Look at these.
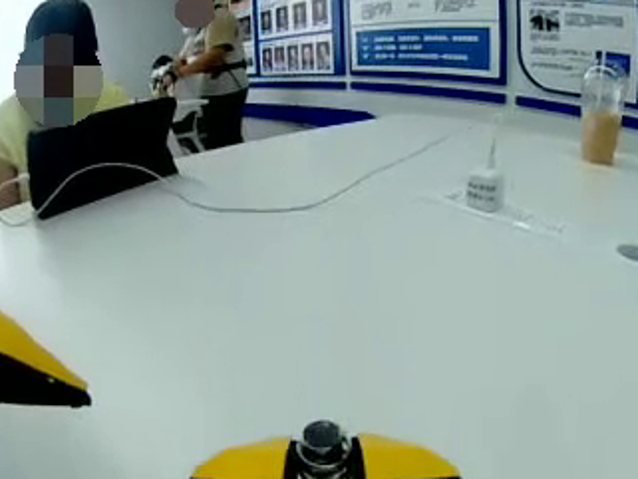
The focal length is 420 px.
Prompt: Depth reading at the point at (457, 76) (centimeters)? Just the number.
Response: 219.6

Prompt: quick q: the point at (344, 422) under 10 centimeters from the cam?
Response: no

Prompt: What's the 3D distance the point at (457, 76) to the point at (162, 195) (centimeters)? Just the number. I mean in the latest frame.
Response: 215.0

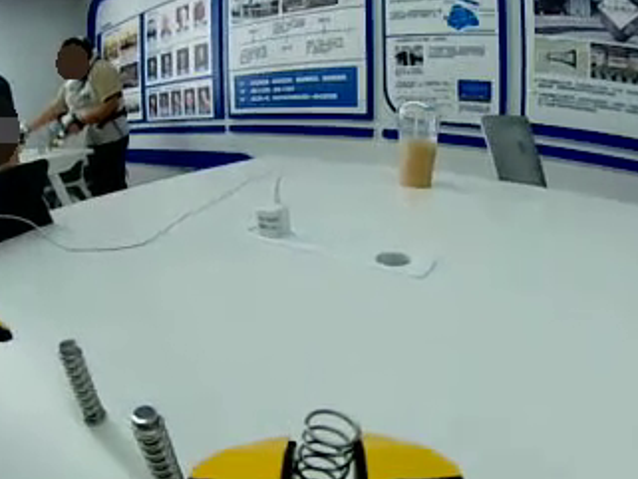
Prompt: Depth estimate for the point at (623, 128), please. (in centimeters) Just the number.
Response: 154.4

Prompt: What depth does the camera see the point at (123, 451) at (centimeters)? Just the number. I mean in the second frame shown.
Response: 19.8

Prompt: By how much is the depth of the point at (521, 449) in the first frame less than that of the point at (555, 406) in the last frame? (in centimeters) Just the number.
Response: 7.5

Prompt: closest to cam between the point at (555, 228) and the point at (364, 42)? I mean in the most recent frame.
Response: point at (555, 228)

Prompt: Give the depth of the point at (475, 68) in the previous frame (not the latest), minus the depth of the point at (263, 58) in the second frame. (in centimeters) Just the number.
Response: -55.7

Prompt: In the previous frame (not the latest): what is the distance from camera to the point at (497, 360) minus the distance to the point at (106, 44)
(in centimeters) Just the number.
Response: -356.8

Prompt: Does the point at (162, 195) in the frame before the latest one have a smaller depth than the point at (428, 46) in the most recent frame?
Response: yes

